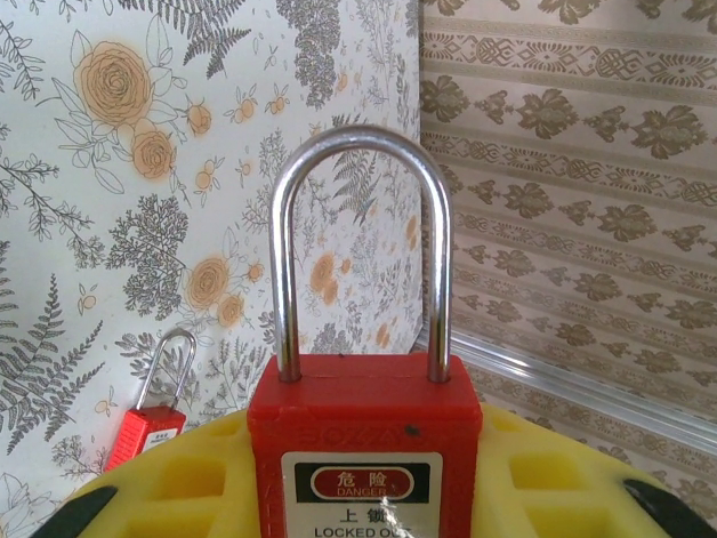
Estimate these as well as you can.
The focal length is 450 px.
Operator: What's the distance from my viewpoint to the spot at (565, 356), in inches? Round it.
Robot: 35 in
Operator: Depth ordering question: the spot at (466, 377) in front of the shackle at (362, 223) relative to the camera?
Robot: yes
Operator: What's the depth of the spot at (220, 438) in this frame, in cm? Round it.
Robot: 8 cm
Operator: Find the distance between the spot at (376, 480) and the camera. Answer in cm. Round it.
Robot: 8 cm
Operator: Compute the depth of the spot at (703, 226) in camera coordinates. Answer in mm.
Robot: 561 mm
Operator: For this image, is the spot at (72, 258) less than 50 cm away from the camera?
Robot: yes
